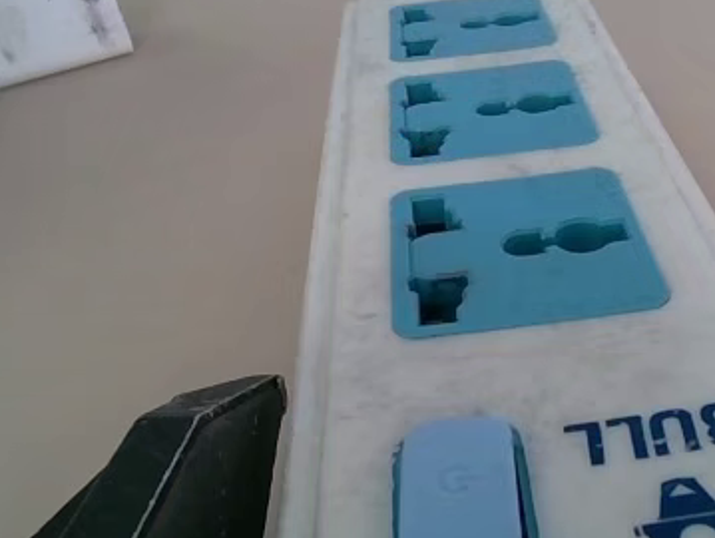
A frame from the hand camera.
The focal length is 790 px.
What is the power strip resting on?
A plain beige surface

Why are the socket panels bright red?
They aren't red; they're blue.

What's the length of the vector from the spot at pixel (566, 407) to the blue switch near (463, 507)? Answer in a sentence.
The Euclidean distance from the spot at pixel (566, 407) to the blue switch near (463, 507) measures 17 millimeters.

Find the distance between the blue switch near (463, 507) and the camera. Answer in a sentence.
The z-distance from the camera to the blue switch near (463, 507) is 67 millimeters.

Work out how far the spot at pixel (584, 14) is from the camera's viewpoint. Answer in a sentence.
The z-distance from the camera to the spot at pixel (584, 14) is 157 millimeters.

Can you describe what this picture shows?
A worn white power strip with blue socket panels and a light blue switch lies on a beige surface, with a dark gripper finger at the lower left.

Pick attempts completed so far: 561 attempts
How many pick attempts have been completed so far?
So far, 561 attempts have been completed.

